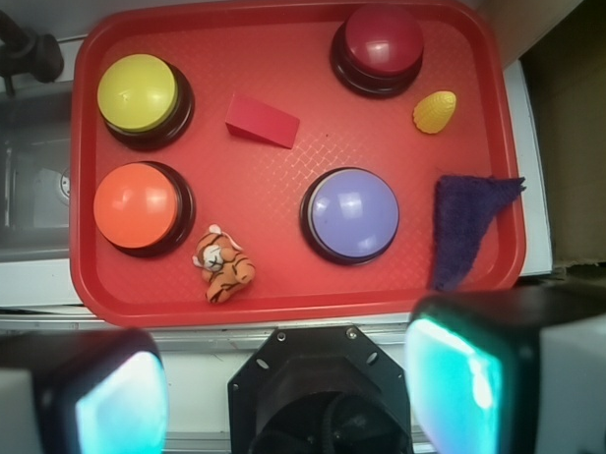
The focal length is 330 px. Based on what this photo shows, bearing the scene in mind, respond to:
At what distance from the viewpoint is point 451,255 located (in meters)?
0.29

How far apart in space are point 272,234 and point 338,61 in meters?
0.17

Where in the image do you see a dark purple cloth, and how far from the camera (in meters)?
(466,228), 0.293 meters

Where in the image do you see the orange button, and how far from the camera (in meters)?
(138, 206), 0.258 meters

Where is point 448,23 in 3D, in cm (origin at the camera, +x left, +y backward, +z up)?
(-14.5, -31.5, 20.3)

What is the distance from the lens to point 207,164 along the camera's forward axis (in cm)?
29.6

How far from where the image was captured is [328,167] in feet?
0.99

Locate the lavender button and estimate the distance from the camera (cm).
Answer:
(352, 213), 26.8 cm

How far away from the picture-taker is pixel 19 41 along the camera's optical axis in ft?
0.90

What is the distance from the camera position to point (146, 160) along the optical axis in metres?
0.29

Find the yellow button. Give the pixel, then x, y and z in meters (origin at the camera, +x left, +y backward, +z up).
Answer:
(140,92), at (0.139, -0.266, 0.115)

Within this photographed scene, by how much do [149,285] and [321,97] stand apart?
0.24 meters

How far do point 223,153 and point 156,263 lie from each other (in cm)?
11.8

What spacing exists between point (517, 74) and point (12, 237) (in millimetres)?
541

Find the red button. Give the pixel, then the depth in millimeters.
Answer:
(382, 42), 277 millimeters

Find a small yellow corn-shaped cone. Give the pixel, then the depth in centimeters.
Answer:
(434, 111), 28.3 centimeters

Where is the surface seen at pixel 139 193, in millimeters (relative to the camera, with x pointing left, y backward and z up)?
(134, -259, 28)

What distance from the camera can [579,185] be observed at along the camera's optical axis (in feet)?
0.96

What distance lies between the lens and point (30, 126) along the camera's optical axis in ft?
1.02

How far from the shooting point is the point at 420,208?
302mm
